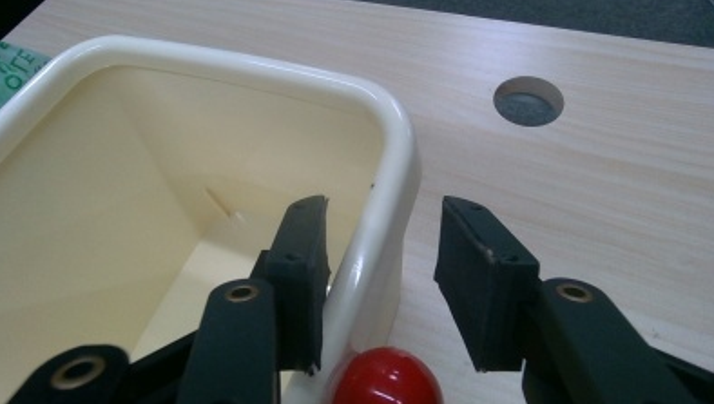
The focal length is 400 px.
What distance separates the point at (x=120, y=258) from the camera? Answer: 0.212 metres
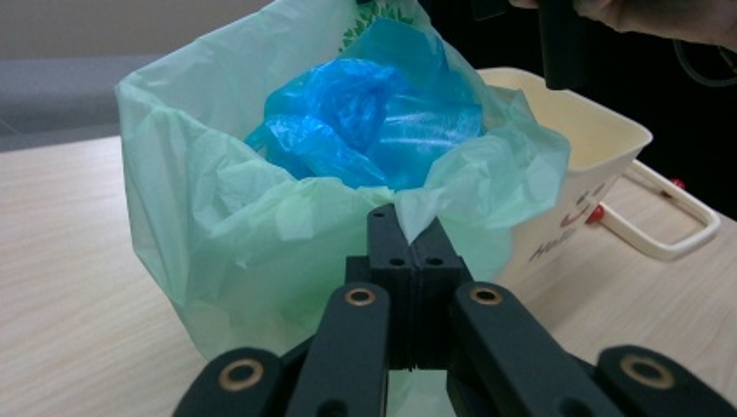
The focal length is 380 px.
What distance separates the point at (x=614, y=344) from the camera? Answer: 0.323 metres
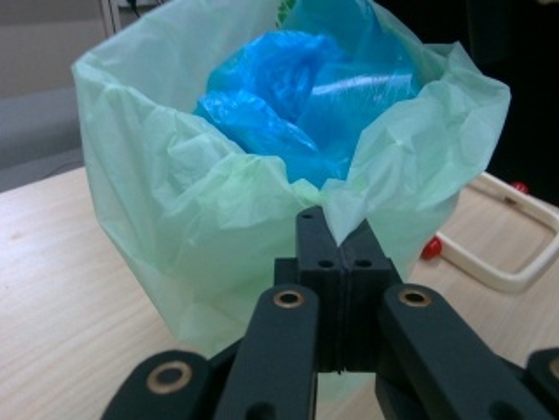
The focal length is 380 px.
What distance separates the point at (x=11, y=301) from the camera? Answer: 0.313 metres
